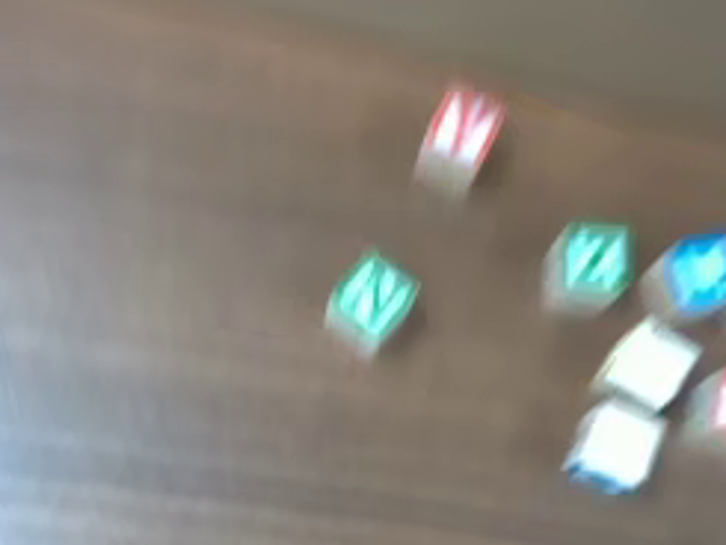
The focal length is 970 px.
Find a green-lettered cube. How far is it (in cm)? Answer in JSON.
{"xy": [368, 303], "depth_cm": 44.5}
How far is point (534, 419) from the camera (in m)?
0.468
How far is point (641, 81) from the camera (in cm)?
48.8
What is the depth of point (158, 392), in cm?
45.3
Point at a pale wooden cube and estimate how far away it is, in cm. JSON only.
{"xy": [469, 119], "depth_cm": 47.1}
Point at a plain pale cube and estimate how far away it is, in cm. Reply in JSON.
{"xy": [647, 371], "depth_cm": 44.7}
